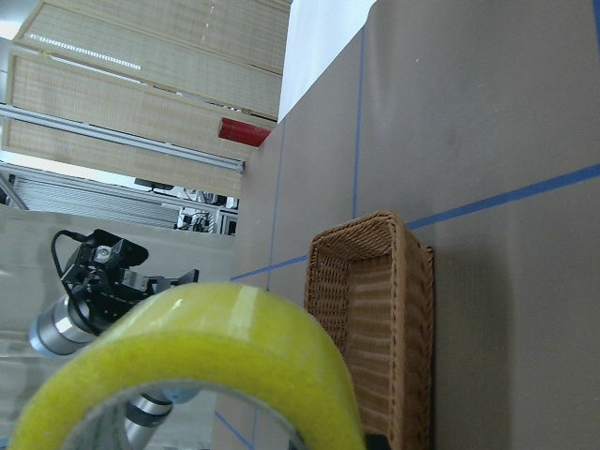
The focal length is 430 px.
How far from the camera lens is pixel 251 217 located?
1.292m

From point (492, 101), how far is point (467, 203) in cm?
10.8

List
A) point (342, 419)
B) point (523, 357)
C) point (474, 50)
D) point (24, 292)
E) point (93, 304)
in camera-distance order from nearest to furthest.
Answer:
point (342, 419) → point (523, 357) → point (474, 50) → point (93, 304) → point (24, 292)

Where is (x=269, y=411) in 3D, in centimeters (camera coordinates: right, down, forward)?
(-0.7, 4.5, 10.3)

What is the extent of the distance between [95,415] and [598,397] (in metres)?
0.332

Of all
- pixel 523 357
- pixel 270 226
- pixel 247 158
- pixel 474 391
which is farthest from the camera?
pixel 247 158

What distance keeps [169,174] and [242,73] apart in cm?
58.8

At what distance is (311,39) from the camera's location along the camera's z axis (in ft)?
4.300

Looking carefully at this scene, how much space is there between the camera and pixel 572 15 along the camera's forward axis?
375 mm

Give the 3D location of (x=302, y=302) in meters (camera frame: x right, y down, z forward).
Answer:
(0.004, 0.150, 0.824)

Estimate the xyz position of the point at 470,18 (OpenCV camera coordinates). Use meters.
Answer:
(0.198, -0.240, 0.503)

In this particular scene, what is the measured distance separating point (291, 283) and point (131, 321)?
787 mm

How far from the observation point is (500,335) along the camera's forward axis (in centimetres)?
38.7

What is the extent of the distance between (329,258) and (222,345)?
0.542m

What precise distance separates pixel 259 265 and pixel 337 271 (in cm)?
51.6

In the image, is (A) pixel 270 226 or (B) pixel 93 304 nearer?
(B) pixel 93 304

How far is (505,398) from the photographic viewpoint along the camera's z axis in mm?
370

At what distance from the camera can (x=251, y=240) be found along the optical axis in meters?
1.247

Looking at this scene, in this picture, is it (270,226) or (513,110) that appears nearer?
(513,110)

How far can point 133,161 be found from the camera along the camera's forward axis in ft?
6.020

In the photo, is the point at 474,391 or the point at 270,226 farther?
the point at 270,226

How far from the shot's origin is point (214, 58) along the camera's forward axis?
1.982 m

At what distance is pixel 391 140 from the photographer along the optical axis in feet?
2.037
